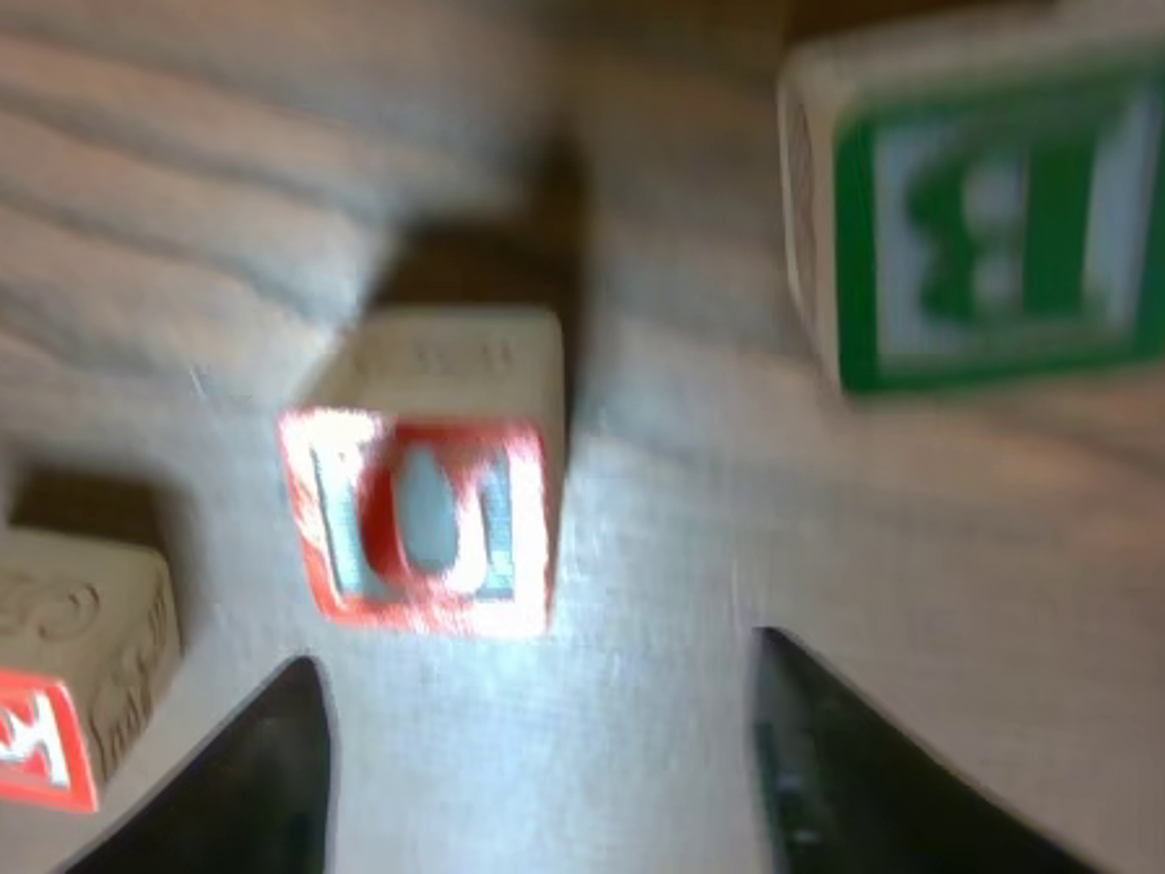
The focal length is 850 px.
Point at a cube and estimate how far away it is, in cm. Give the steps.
Position in the image: (29, 669)
Edge pixels: (2, 796), (50, 535)
Span in the image = √((50 - 2)² + (796 - 535)²) = 265 px
Actual span ≈ 4.1 cm
Distance = focal length × actual span / span in the image = 850 × 4.1 / 265 = 13.2 cm
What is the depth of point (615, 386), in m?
0.120
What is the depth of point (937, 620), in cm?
13.4
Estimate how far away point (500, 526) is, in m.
0.097
